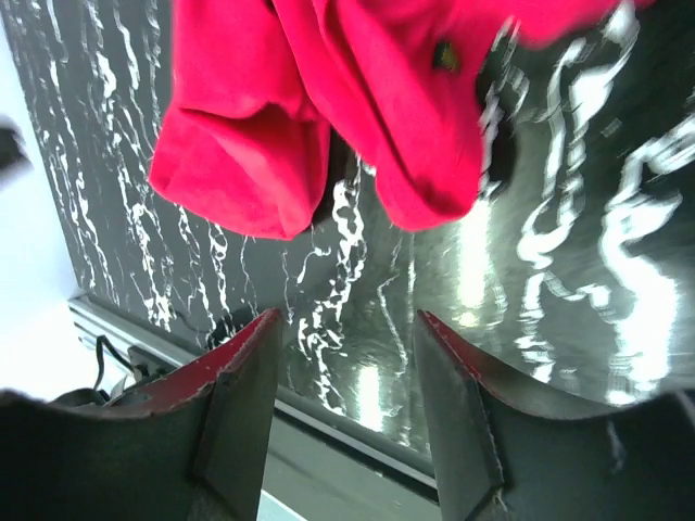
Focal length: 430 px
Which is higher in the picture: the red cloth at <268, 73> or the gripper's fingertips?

In the picture, the red cloth at <268, 73> appears higher than the gripper's fingertips.

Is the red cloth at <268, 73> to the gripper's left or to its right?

Should be left.

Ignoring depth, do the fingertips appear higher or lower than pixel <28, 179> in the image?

The fingertips are lower in the image.

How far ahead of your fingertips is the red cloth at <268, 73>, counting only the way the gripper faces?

About 13.0 centimeters, forward only.

